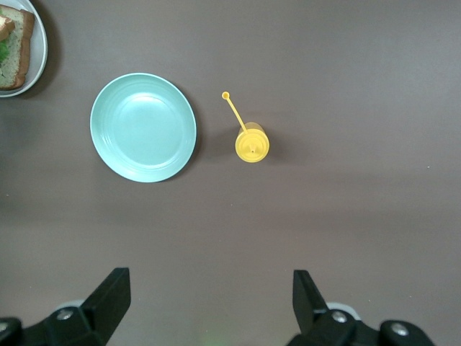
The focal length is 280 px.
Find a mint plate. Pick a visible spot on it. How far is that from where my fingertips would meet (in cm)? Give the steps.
Where the fingertips would meet: pixel (213, 275), depth: about 16.4 cm
Mint plate: pixel (144, 127), depth: about 52.9 cm
Ahead = object depth - fingertip depth = 52.9 - 16.4 = 36.5 cm
Right of the fingertips: about -15.6 cm
Down from the fingertips: about -14.9 cm
Total distance = sqrt(ahead^2 + right^2 + down^2) = sqrt(36.5^2 + (-15.6)^2 + (-14.9)^2) = 42.4 cm
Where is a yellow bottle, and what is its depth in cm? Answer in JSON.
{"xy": [251, 142], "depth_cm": 38.0}
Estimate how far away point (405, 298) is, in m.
0.59
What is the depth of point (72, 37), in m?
0.50
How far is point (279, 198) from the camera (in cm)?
55.2
